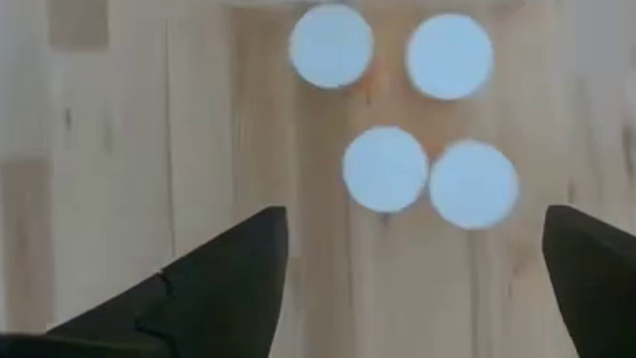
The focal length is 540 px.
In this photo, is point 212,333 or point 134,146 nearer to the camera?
point 212,333

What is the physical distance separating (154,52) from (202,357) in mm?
336

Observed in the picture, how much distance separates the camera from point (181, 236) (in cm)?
38.2

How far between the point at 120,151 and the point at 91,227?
0.058m

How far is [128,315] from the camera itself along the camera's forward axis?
0.066m

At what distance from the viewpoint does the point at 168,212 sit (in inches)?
15.04

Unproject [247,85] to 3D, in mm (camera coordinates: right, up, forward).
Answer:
(-46, 63, 361)

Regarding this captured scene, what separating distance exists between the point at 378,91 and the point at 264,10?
0.307 feet

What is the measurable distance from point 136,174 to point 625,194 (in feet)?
1.058

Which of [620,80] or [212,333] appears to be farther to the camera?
[620,80]

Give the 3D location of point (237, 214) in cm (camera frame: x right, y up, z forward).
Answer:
(-5.3, -2.3, 37.2)

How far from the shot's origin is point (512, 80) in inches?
12.85

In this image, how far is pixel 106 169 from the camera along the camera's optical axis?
38.8cm

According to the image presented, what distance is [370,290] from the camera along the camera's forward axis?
14.14 inches

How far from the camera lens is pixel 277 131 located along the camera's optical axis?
360 mm

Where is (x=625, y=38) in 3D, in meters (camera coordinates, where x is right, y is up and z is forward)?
(0.190, 0.086, 0.310)

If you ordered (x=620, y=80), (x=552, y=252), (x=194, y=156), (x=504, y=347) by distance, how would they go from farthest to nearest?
(x=194, y=156), (x=504, y=347), (x=620, y=80), (x=552, y=252)

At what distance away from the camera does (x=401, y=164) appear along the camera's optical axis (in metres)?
0.281

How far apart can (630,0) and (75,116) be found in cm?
37.7

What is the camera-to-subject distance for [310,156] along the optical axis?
1.173 ft

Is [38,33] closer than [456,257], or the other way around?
[456,257]

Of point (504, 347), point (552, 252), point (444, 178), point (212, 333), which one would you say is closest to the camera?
point (212, 333)
